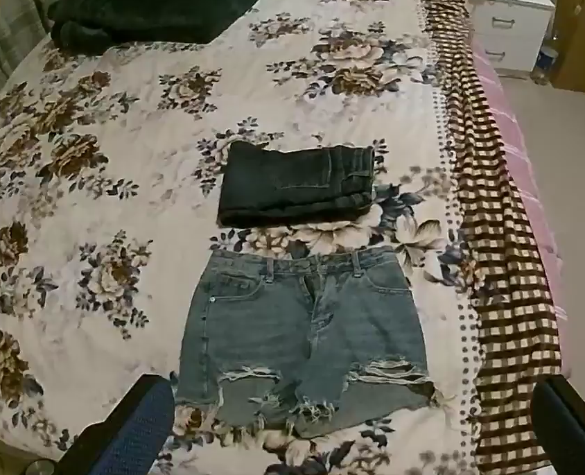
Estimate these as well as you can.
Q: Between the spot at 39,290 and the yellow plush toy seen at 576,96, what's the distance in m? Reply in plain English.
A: I can't spot any yellow plush toy.
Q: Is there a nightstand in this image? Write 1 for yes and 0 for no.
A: 1
